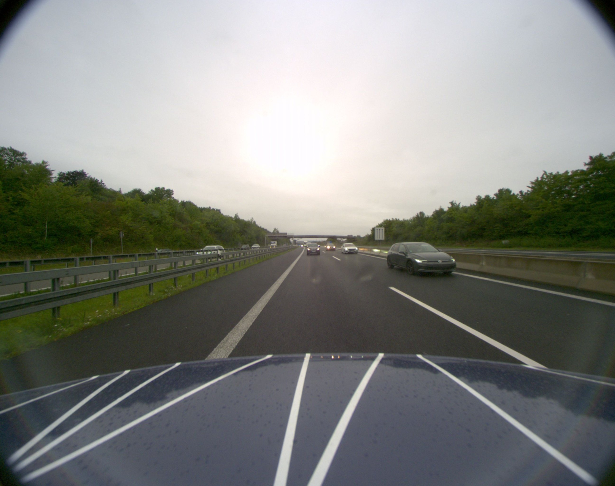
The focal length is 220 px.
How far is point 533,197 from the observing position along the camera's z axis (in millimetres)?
35203

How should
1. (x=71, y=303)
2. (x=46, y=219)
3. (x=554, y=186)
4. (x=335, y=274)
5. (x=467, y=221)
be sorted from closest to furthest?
(x=71, y=303) → (x=335, y=274) → (x=46, y=219) → (x=554, y=186) → (x=467, y=221)

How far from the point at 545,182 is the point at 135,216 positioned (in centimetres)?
7449

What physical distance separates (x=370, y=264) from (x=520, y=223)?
3643cm

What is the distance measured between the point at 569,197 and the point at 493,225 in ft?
32.1

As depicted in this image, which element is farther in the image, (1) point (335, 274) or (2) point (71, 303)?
(1) point (335, 274)

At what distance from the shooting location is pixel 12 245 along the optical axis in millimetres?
27740

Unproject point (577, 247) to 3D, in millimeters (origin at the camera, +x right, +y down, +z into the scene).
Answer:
(33528, 615, 26692)

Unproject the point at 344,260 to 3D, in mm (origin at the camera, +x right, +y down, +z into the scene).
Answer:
(3322, 1602, 19300)

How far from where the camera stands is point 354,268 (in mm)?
13588

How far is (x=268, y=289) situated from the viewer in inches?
316

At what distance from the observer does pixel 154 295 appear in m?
7.85

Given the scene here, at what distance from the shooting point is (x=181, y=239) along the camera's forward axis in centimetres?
5037

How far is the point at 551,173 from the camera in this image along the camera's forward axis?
32730 millimetres

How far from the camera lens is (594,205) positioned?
27.2 m

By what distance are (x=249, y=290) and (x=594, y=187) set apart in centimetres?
4421

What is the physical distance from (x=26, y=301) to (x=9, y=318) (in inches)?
171

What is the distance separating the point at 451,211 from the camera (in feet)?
172

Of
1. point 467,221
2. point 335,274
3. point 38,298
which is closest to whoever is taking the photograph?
point 38,298

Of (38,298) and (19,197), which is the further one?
(19,197)

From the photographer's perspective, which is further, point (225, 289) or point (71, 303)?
point (225, 289)

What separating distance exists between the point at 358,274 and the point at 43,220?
42.5 metres

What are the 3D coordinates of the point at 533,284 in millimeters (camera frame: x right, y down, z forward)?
(7534, 1369, 7162)
